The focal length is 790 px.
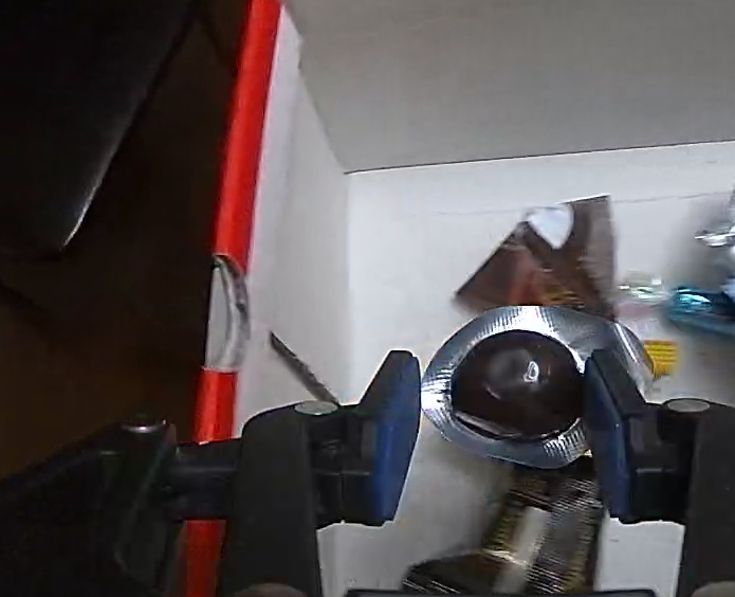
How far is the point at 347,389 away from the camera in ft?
0.90

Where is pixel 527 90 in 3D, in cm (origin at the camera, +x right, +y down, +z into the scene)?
(5.4, -7.1, 26.1)

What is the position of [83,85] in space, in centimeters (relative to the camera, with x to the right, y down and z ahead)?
(-30.7, -21.3, 78.2)

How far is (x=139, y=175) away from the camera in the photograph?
121.4cm

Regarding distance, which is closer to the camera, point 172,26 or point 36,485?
point 36,485

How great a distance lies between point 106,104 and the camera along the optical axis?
76.4 centimetres

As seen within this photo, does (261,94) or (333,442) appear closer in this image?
(333,442)

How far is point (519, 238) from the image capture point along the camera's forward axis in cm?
23.8

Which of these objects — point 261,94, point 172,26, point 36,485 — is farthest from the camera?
point 172,26

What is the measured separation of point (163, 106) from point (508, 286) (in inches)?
44.08

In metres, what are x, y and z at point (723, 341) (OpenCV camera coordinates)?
(0.121, 0.017, 0.253)

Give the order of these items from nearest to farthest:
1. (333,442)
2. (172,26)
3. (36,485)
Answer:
(36,485) < (333,442) < (172,26)

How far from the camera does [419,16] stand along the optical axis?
233mm

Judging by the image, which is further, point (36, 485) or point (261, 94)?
point (261, 94)

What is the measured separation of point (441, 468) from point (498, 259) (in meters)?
0.07

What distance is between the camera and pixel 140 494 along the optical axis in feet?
0.28

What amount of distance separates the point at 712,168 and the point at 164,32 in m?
0.66

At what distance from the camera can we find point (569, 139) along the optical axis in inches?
11.21

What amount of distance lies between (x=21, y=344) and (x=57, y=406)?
13.0cm

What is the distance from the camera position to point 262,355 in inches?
7.75

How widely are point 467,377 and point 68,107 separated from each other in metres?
0.73

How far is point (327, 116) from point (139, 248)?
0.94 m

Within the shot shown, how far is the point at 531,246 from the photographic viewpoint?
23.4 centimetres
